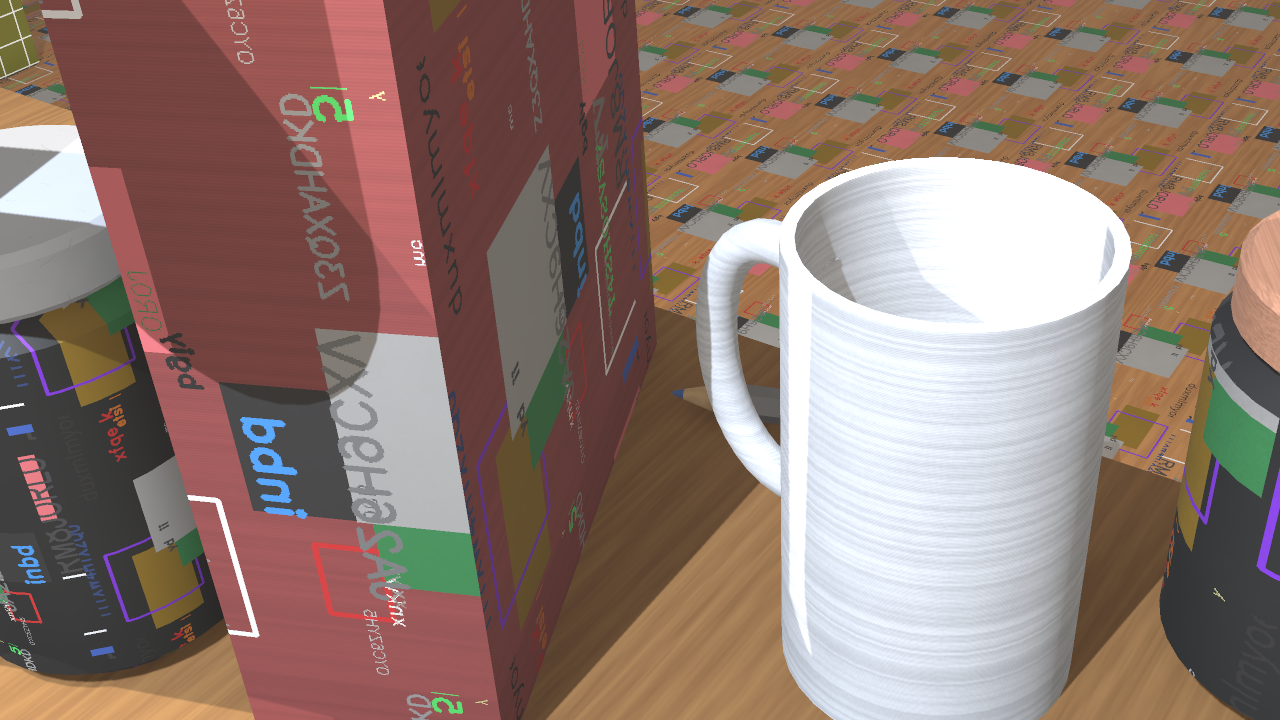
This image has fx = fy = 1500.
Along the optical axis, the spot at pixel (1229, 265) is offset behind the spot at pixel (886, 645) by 134.2 centimeters.
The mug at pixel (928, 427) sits 27.6 centimeters from the camera.
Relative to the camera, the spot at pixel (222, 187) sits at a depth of 25.7 centimeters.
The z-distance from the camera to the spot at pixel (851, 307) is 27.2 centimeters.
